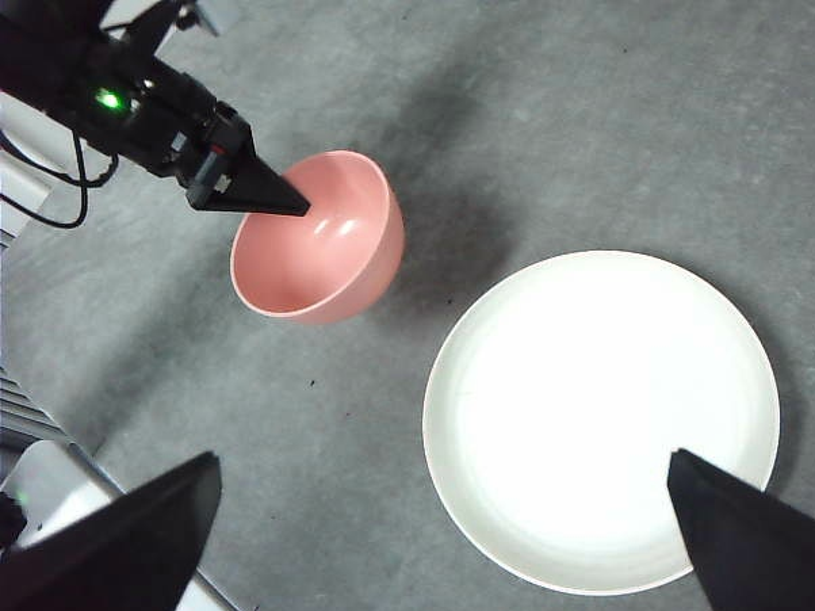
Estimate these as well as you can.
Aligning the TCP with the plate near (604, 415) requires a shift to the right.
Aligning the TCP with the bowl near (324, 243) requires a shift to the left.
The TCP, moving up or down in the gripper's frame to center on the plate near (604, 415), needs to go 11.2 centimetres down.
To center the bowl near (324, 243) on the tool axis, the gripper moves 9.1 centimetres left and 3.8 centimetres down.
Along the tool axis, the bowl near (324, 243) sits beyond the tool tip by 34.9 centimetres.
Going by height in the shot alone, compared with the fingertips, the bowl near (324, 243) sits higher.
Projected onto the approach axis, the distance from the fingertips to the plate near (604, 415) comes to 21.7 centimetres.
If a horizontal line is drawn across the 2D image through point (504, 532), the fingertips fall above it.
